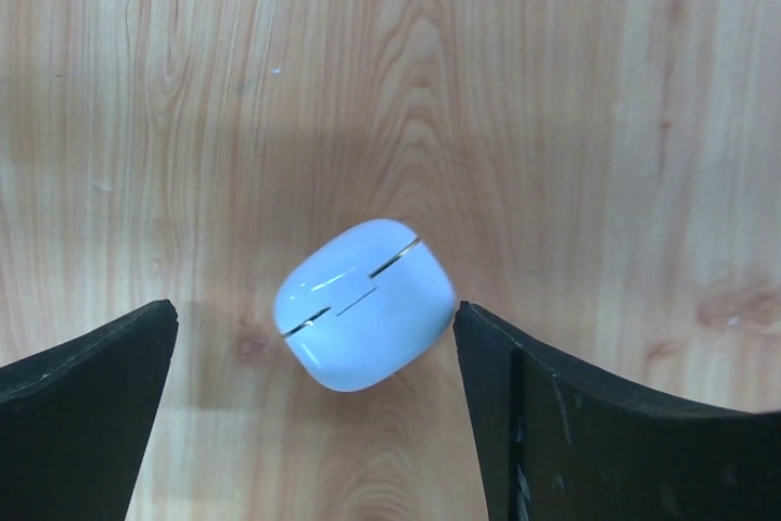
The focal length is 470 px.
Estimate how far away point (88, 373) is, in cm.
9.8
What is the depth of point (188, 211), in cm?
16.3
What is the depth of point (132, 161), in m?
0.163
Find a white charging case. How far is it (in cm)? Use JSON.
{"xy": [365, 304], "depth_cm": 13.4}
